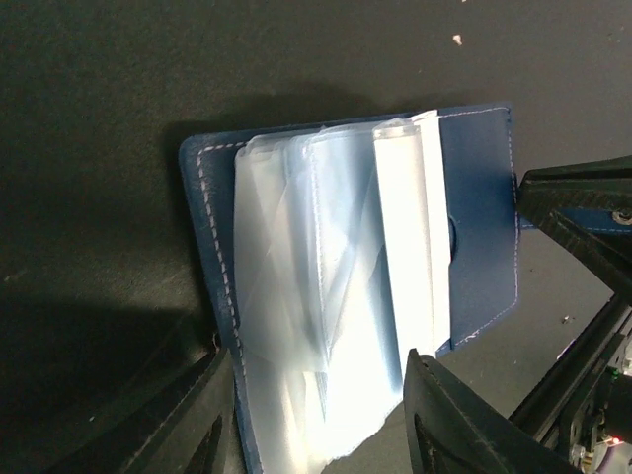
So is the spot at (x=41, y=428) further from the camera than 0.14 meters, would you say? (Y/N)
N.
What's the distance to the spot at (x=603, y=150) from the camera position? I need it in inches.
13.3 inches.
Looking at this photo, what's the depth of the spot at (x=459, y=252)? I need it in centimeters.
16.0 centimeters.
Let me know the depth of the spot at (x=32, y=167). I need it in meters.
0.074 meters.
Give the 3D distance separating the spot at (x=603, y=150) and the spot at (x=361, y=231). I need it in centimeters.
34.1 centimeters.
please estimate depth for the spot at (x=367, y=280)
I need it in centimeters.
11.3 centimeters.
